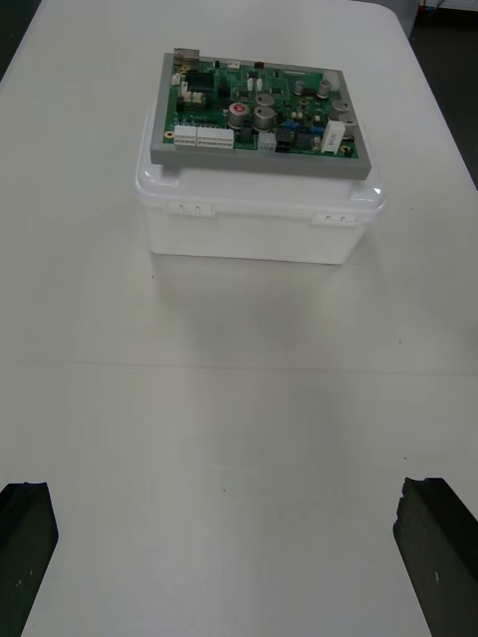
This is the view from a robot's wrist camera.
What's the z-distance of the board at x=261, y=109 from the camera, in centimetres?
35.0
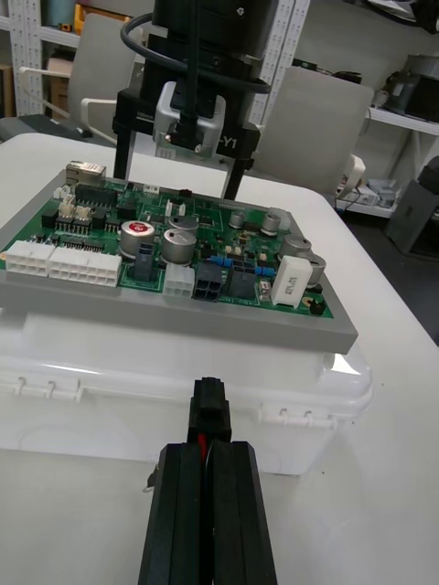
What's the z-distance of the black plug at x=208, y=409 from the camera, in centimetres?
11.2
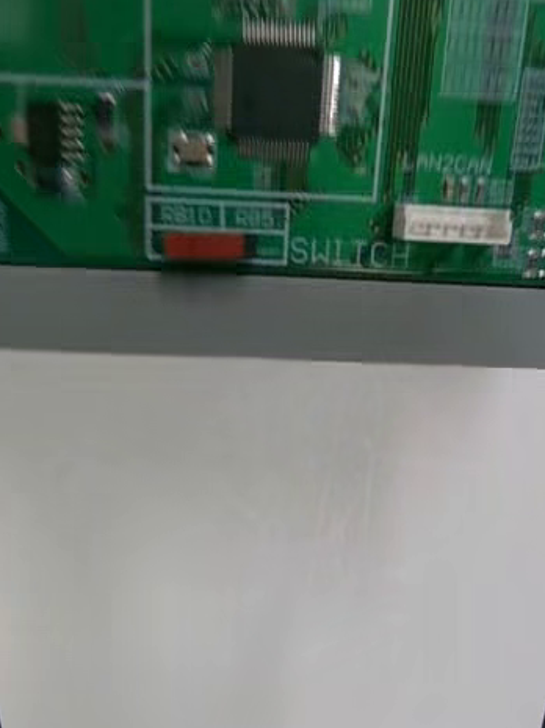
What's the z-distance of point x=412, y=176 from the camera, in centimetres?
7.3
